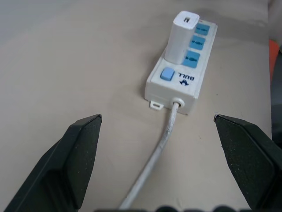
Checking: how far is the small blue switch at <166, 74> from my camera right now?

18.0 cm

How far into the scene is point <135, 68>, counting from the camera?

23.7 cm

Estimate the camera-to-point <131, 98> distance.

20.8 cm

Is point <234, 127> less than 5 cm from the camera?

no

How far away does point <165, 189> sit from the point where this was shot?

15.0 cm

